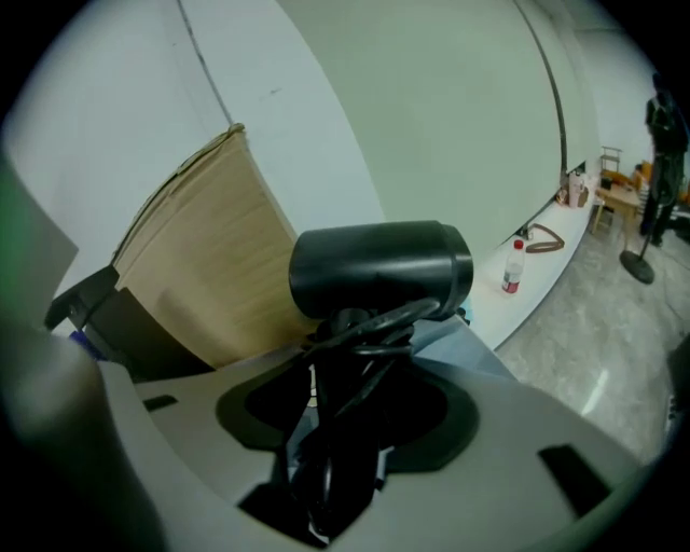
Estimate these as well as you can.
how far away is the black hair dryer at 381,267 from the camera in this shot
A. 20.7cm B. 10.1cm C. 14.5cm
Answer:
B
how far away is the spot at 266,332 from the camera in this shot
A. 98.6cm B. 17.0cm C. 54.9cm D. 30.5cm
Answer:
B
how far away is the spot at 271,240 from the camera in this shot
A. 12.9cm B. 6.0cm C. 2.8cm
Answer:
A
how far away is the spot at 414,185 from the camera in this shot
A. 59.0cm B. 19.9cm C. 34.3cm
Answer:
C
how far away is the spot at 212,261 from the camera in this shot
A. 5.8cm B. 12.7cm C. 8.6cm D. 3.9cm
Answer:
B
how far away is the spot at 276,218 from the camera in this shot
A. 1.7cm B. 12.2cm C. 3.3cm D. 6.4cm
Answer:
B
